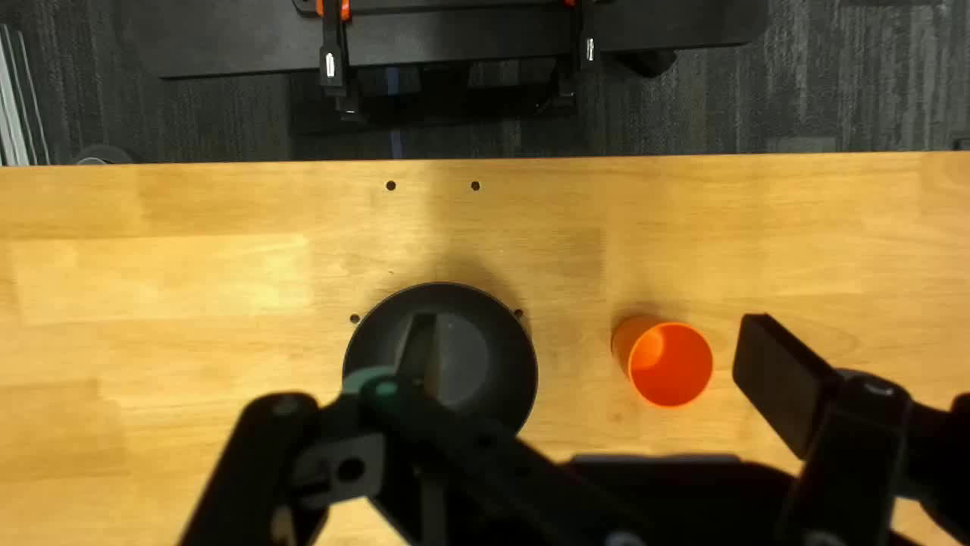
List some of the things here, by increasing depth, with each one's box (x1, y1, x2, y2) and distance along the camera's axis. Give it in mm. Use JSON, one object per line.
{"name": "orange cup", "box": [612, 315, 713, 406], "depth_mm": 545}
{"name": "black bowl", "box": [343, 283, 537, 432], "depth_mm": 555}

